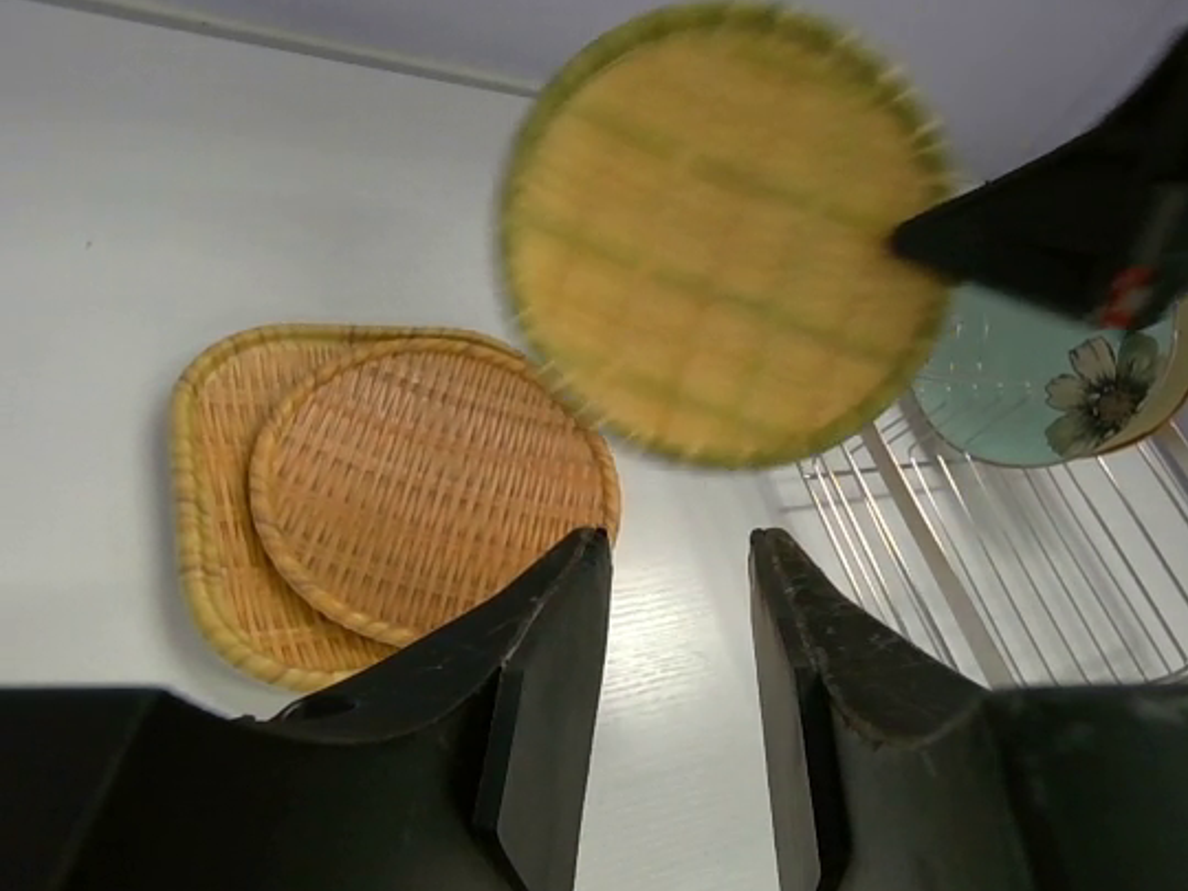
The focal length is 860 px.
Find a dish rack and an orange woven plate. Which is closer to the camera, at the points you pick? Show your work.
Dish rack: pixel (1107, 568), depth ≈ 68.8 cm
Orange woven plate: pixel (716, 170), depth ≈ 32.7 cm
Comparison: 32.7 < 68.8
Closer: orange woven plate
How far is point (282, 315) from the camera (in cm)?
46.8
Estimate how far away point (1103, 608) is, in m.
0.658
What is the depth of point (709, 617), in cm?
48.5
